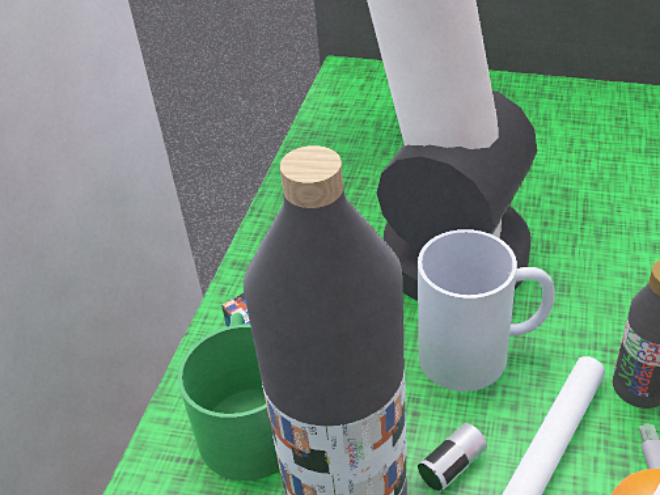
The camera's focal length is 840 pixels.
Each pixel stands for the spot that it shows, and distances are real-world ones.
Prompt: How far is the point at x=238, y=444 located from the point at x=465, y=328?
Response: The point at x=238, y=444 and the point at x=465, y=328 sit about 18.8 centimeters from each other.

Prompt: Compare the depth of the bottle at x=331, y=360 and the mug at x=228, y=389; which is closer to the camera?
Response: Of the mug at x=228, y=389 and the bottle at x=331, y=360, the one nearer the lens is the bottle.

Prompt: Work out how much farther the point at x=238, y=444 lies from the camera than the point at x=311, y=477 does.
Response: Along the optical axis, the point at x=238, y=444 is offset behind the point at x=311, y=477 by 8.3 centimeters.

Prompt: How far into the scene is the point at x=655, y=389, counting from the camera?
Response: Seen from the camera, the point at x=655, y=389 lies at a depth of 64.3 centimeters.

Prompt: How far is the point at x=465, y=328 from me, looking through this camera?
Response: The distance between the camera and the point at x=465, y=328 comes out to 63.6 centimeters.

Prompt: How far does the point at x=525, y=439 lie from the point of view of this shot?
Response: The range from the camera to the point at x=525, y=439 is 65.0 centimeters.

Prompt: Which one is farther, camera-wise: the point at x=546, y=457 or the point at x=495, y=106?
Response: Out of the point at x=546, y=457 and the point at x=495, y=106, the one further from the camera is the point at x=495, y=106.

